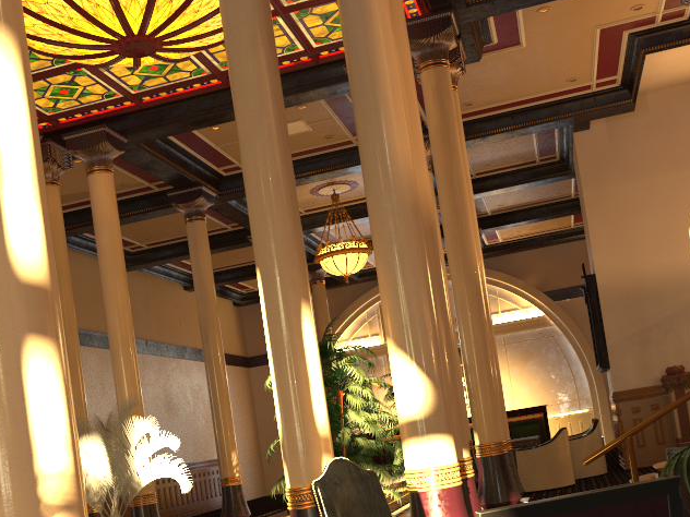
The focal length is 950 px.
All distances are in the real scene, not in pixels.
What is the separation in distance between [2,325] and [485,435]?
8.25 metres

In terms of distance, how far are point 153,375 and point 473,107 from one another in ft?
35.0

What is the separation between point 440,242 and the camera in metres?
15.5

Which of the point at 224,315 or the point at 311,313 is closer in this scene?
the point at 311,313

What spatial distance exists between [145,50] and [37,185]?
24.6 feet

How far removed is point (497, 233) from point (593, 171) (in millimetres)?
9366

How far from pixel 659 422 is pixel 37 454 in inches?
569

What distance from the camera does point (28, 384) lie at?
3002 mm

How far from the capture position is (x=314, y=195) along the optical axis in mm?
19436

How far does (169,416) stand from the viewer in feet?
75.0

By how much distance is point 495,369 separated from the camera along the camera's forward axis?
1157 cm

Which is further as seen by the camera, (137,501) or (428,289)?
(137,501)

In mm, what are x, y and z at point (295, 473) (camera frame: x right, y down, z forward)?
(-310, 1431, 6192)

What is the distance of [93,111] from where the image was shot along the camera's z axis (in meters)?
13.4

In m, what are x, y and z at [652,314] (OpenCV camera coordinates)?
(5.24, 0.96, 16.11)

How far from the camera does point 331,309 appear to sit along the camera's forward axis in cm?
2905

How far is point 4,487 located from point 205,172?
13.9 metres

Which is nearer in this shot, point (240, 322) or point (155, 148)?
point (155, 148)

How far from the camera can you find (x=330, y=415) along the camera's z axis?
22.8ft

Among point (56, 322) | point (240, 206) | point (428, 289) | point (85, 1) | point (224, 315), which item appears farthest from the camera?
point (224, 315)

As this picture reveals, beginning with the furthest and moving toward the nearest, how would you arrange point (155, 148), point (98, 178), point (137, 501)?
point (155, 148), point (98, 178), point (137, 501)

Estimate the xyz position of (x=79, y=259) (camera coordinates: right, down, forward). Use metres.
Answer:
(-5.55, 0.04, 20.11)

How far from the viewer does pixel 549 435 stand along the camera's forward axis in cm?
2400
